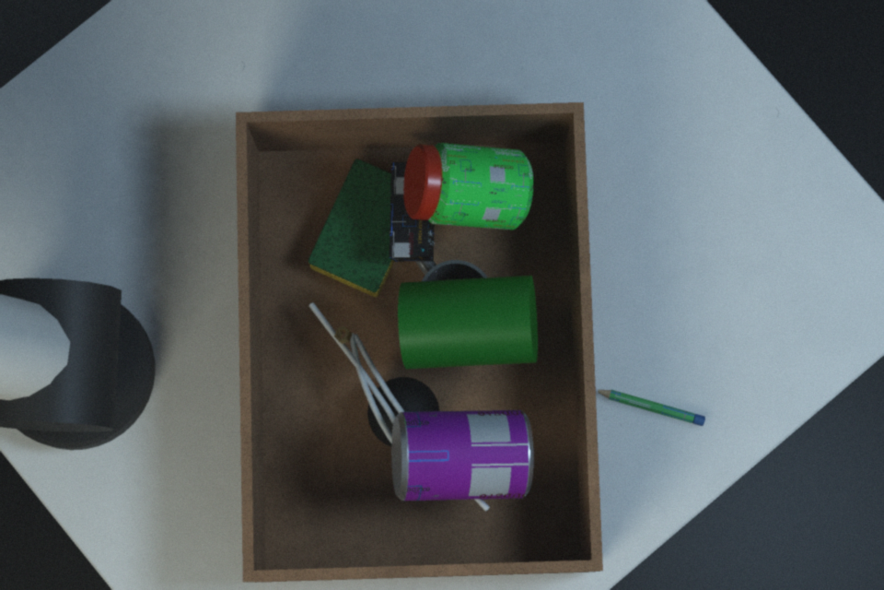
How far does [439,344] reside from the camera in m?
1.662

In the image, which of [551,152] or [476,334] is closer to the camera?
[476,334]

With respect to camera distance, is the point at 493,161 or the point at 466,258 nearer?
the point at 493,161

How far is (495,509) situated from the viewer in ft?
5.860

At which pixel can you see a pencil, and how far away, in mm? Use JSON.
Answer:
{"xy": [653, 407], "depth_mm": 1794}

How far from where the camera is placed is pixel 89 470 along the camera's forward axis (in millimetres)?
1794

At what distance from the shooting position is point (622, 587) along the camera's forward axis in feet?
8.240

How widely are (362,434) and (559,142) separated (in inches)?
12.69

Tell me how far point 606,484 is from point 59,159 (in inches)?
22.86

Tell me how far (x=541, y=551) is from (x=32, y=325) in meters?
0.496

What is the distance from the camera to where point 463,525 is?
1.784m

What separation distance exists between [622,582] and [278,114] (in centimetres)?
101.6

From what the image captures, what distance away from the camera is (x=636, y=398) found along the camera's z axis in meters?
1.795

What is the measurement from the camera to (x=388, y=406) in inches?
68.07

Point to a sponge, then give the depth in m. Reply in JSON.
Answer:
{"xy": [357, 231], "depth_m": 1.787}

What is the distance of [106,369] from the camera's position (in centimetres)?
167.2

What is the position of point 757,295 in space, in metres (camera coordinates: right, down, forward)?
(0.287, 0.000, 1.818)

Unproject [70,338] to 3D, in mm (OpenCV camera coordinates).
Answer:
(-307, 36, 1650)
